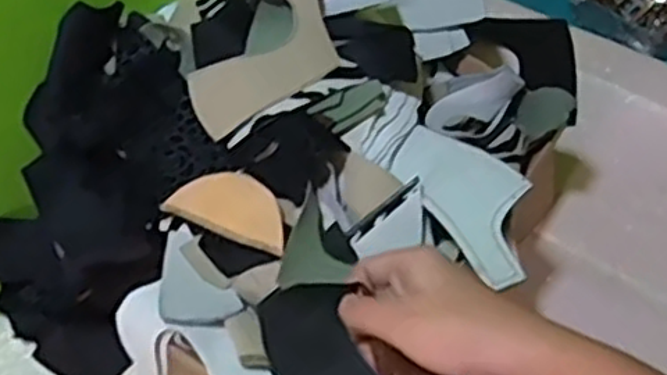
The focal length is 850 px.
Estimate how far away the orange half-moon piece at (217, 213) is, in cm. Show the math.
Edge pixels: (162, 203), (283, 251)
Actual span: about 9.5 cm
Span in the image = sqrt((283 - 162)^2 + (251 - 203)^2) = 130 px
Depth = focal length * actual span / span in the image = 850 * 9.5 / 130 = 62.1 cm
